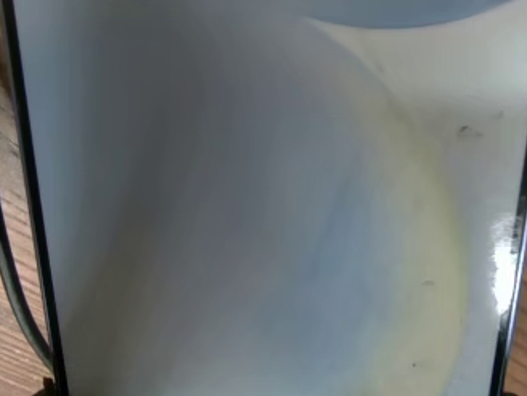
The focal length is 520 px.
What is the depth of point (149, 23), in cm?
6.9
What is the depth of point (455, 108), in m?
0.072
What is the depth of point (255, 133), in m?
0.073
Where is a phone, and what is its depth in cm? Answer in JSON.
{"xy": [282, 95], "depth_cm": 7.2}
